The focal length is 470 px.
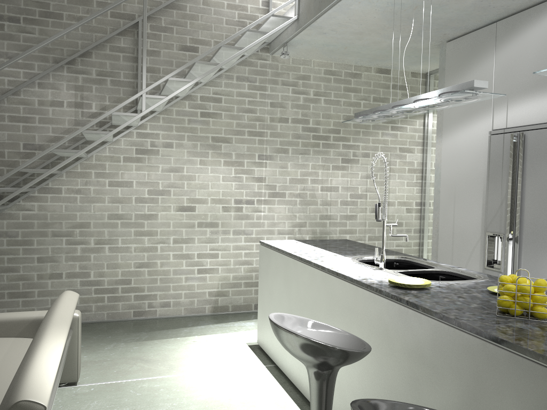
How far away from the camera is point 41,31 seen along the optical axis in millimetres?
4699

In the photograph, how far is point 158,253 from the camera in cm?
517

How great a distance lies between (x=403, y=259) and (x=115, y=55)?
356cm

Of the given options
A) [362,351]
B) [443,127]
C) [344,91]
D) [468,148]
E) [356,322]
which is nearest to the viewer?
[362,351]

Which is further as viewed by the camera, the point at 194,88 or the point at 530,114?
the point at 194,88

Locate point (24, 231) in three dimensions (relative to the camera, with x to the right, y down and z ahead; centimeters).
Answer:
(-249, 26, 474)

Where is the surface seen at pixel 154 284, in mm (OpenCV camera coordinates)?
(-1302, 871, 5166)

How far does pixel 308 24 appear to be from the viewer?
4398 mm

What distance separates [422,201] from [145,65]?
3871mm

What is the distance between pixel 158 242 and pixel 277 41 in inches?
100

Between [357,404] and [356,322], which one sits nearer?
[357,404]

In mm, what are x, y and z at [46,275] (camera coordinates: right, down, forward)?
(-2307, 720, 4819)

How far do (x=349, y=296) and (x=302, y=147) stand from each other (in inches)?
125

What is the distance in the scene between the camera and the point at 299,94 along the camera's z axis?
18.4 feet

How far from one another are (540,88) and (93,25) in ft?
13.8

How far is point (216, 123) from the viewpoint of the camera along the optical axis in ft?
17.4

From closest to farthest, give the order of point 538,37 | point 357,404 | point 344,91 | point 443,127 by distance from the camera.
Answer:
point 357,404
point 538,37
point 443,127
point 344,91

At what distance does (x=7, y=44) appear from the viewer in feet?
15.1

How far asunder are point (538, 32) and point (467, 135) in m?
1.07

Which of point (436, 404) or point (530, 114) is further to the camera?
point (530, 114)

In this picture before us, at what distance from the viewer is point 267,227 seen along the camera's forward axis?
18.2 ft

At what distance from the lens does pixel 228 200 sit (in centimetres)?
539

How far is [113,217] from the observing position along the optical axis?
5.00m
